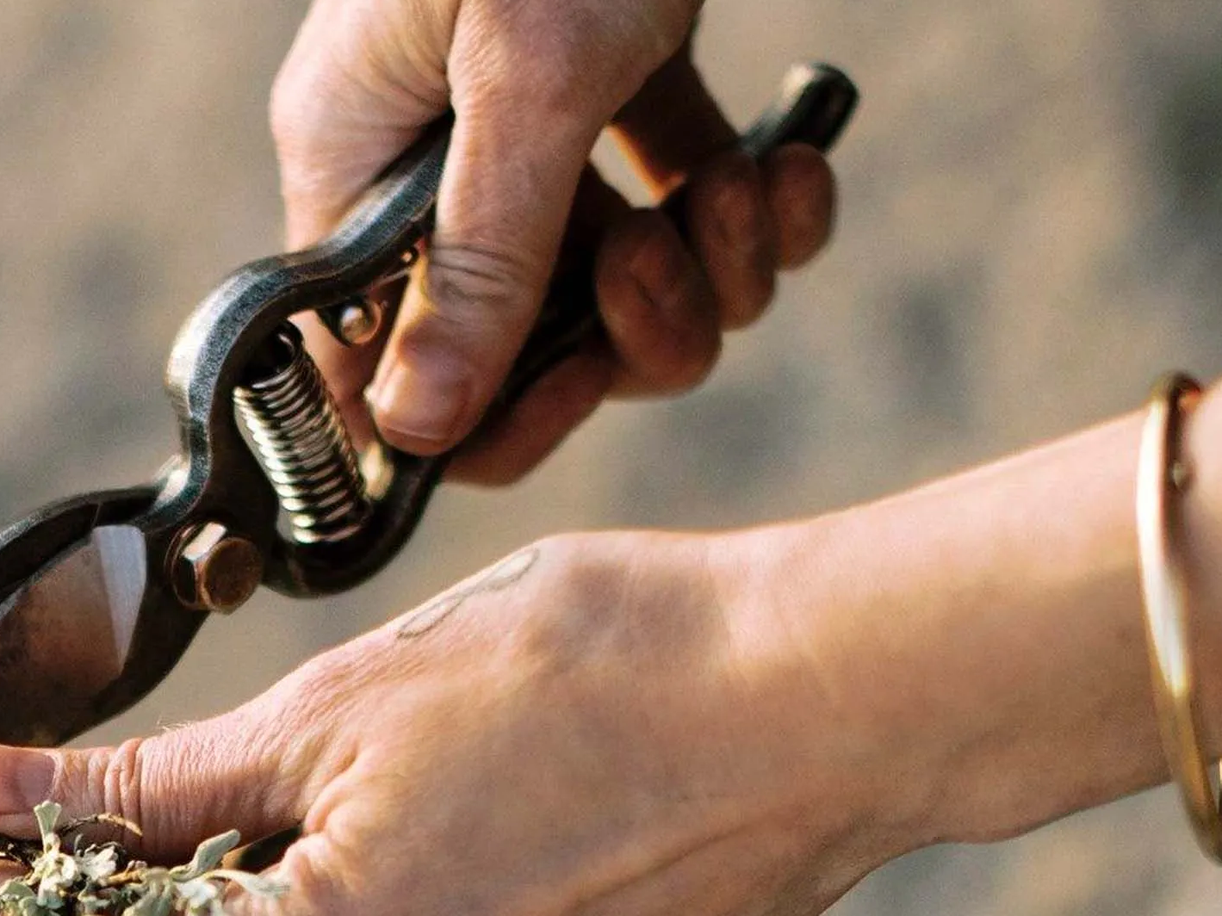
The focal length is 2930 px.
Input: what depth is the pruning shears at (218, 498) at
[A] 96.0 cm
[B] 47.7 cm
[C] 33.7 cm
[D] 67.7 cm
Output: [B]
Input: Is the spot at (840, 751) more remote from the camera than the metal coil spring at (302, 441)?
[A] No
[B] Yes
Output: [A]
Input: Looking at this photo, what's the depth of the spot at (422, 207)?
[A] 35.5 cm
[B] 50.6 cm
Output: [B]
Input: how far away is the spot at (380, 256) from the camera in this shot
[A] 200.9 cm
[B] 99.6 cm
[C] 24.5 cm
[D] 49.4 cm
Output: [D]
Input: What is the depth value of the spot at (65, 683)?
[A] 46.0 cm
[B] 28.2 cm
Output: [A]
